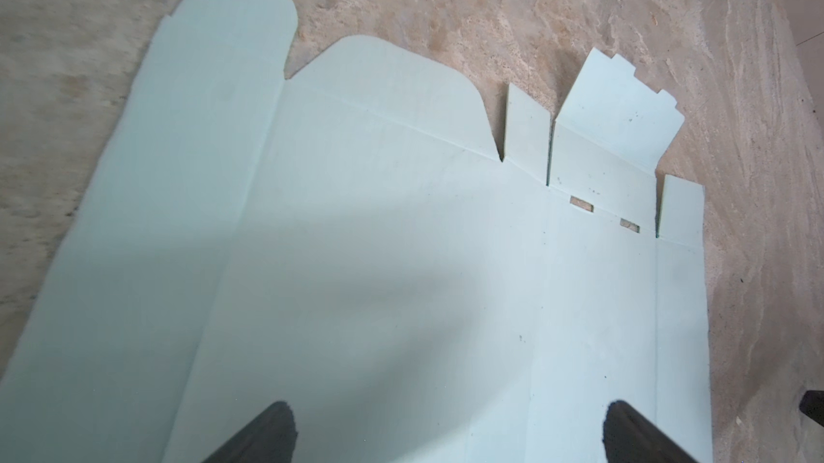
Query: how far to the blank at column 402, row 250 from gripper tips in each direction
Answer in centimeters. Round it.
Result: 2 cm to the left, 2 cm up and 6 cm forward
